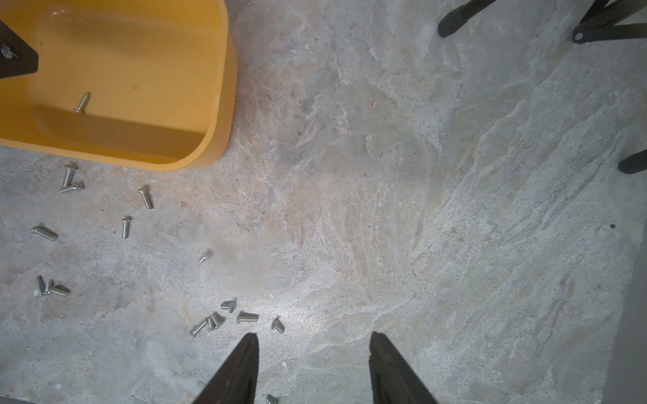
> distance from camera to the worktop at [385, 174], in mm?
The camera is 265 millimeters from the worktop at [385, 174].
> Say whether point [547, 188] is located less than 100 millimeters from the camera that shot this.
no
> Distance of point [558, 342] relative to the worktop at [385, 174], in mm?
They're about 285 millimeters apart.
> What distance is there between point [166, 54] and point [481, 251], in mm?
approx 421 millimeters
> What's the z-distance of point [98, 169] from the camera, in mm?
Looks like 267 millimeters.
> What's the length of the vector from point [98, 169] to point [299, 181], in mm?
237 millimeters or so.
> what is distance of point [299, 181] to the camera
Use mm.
The depth is 266 millimeters.
